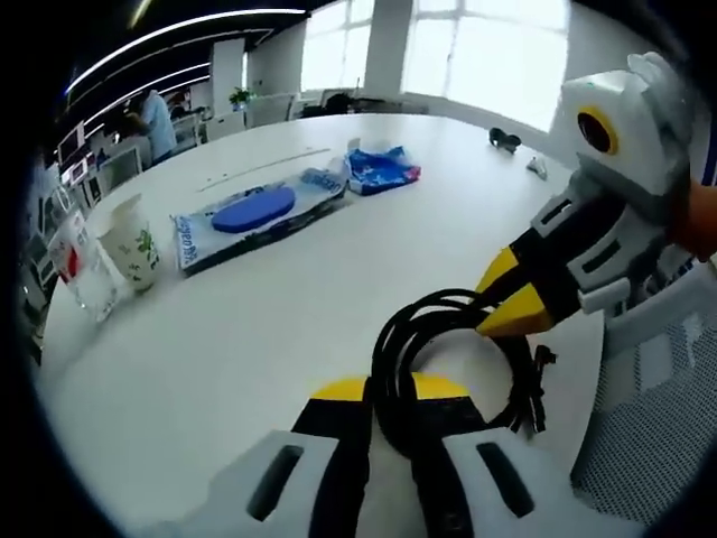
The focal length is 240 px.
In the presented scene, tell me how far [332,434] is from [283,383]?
7.7 cm

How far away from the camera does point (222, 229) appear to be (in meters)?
0.21

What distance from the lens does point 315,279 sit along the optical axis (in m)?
0.19

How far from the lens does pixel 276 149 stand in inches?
18.10

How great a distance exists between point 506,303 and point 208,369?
19.3 centimetres

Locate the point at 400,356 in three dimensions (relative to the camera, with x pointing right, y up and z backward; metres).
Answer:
(0.012, -0.051, -0.144)

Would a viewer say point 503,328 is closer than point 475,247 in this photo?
Yes

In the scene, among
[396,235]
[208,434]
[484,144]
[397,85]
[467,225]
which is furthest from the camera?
[397,85]

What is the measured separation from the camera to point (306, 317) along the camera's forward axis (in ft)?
0.53

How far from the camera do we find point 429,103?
198.6 centimetres

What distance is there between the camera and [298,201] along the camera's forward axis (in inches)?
10.42

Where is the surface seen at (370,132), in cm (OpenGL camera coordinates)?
(-3.4, 43.9, -63.2)

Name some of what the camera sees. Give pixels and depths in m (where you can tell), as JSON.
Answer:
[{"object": "clear wrapper", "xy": [84, 272]}, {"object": "blue packet", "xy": [381, 170], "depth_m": 0.342}, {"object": "coiled black cable", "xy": [448, 326]}, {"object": "paper cup", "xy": [134, 244]}, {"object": "white table", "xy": [280, 302], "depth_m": 0.167}, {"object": "grey mesh chair", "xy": [643, 447]}]

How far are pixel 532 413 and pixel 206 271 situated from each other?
0.29m

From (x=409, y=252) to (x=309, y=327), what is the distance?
0.384ft

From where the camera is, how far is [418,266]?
210 mm

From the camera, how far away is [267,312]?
15.9 cm

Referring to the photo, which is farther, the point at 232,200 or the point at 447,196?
the point at 447,196
